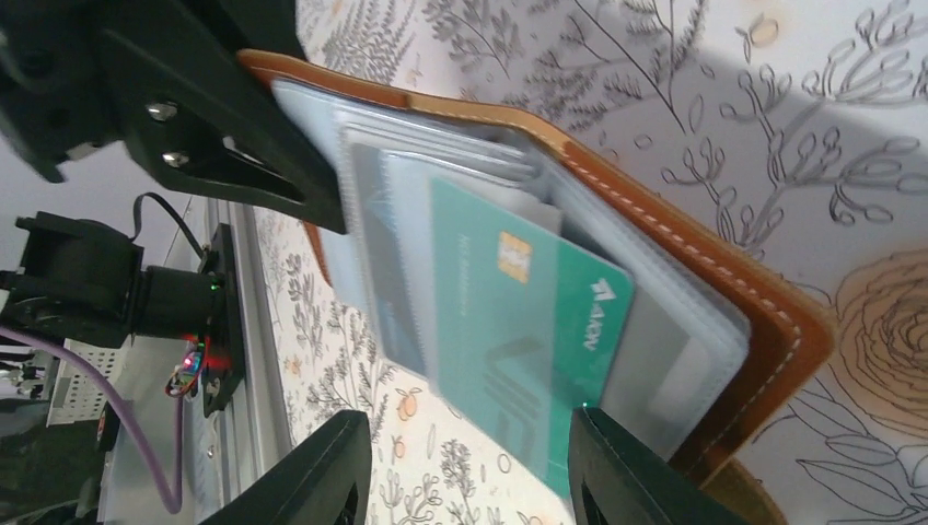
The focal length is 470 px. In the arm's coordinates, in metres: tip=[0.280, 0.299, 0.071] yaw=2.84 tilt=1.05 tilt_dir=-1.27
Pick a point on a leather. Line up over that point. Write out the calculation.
Leather: at (790, 323)
Spot straight below the gripper: (629, 435)
Error right in the image ≈ 0.056 m
Error up in the image ≈ 0.015 m
Image right, in the arm's axes = (cos(yaw), sin(yaw)) = (cos(2.84), sin(2.84)) = (-0.955, 0.297)
Image up, in the arm's axes = (-sin(yaw), cos(yaw)) = (-0.297, -0.955)
Move = error right × image right + error up × image up = 0.056 × (-0.955, 0.297) + 0.015 × (-0.297, -0.955) = (-0.058, 0.002) m
Target = tip + move = (0.280, 0.299) + (-0.058, 0.002) = (0.222, 0.301) m
Length of the move = √((-0.058)² + 0.002²) = 0.058 m
Lined up before the move (within 0.02 m)? 0.058 ≥ 0.02, so no
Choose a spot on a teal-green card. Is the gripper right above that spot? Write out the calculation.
Teal-green card: at (533, 298)
Spot straight below the gripper: (629, 435)
Error right in the image ≈ 0.009 m, after correcting for the viewing angle (in raw pixels, the point is left of the landing spot)
Error up in the image ≈ 0.029 m
Image right, in the arm's axes = (cos(yaw), sin(yaw)) = (cos(2.84), sin(2.84)) = (-0.955, 0.297)
Image up, in the arm's axes = (-sin(yaw), cos(yaw)) = (-0.297, -0.955)
Move = error right × image right + error up × image up = 0.009 × (-0.955, 0.297) + 0.029 × (-0.297, -0.955) = (-0.017, -0.025) m
Target = tip + move = (0.280, 0.299) + (-0.017, -0.025) = (0.263, 0.274) m
Length of the move = √((-0.017)² + (-0.025)²) = 0.030 m
Lined up (within 0.02 m)? 0.030 ≥ 0.02, so no
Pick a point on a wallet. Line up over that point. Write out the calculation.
Wallet: at (726, 336)
Spot straight below the gripper: (629, 435)
Error right in the image ≈ 0.048 m
Error up in the image ≈ 0.014 m
Image right, in the arm's axes = (cos(yaw), sin(yaw)) = (cos(2.84), sin(2.84)) = (-0.955, 0.297)
Image up, in the arm's axes = (-sin(yaw), cos(yaw)) = (-0.297, -0.955)
Move = error right × image right + error up × image up = 0.048 × (-0.955, 0.297) + 0.014 × (-0.297, -0.955) = (-0.050, 0.001) m
Target = tip + move = (0.280, 0.299) + (-0.050, 0.001) = (0.230, 0.300) m
Length of the move = √((-0.050)² + 0.001²) = 0.050 m
Lined up before the move (within 0.02 m)? 0.050 ≥ 0.02, so no
